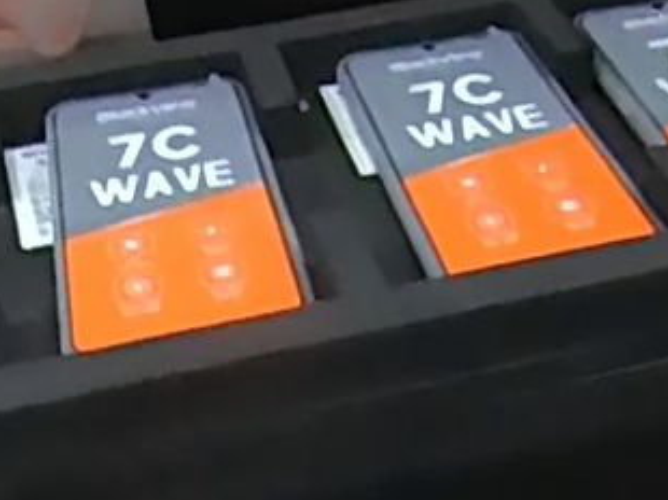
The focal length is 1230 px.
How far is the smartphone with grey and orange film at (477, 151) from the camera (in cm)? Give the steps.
Endpoints: (339, 64), (654, 232)
Actual span ≈ 13.0 cm
Span in pixels = √((654 - 339)² + (232 - 64)²) = 357 px
Depth = focal length · actual span / span in pixels = 1230 · 13.0 / 357 = 44.8 cm
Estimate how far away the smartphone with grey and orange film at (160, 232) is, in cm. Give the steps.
Endpoints: (54, 246), (282, 200)
Actual span ≈ 8.1 cm
Span in pixels = √((282 - 54)² + (246 - 200)²) = 233 px
Depth = focal length · actual span / span in pixels = 1230 · 8.1 / 233 = 42.8 cm
